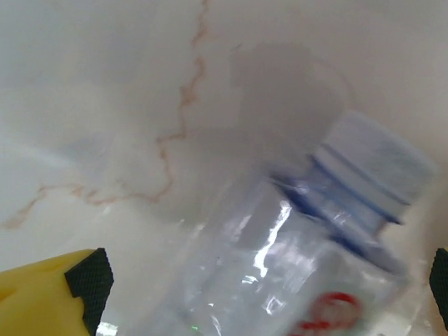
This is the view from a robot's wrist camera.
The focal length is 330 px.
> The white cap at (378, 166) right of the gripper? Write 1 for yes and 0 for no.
1
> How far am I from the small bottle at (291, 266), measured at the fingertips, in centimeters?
about 3.0 centimeters
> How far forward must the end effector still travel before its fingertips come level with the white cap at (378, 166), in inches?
about 1.4 inches
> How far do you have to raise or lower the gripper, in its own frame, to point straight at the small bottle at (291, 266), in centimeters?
2.1 centimeters down
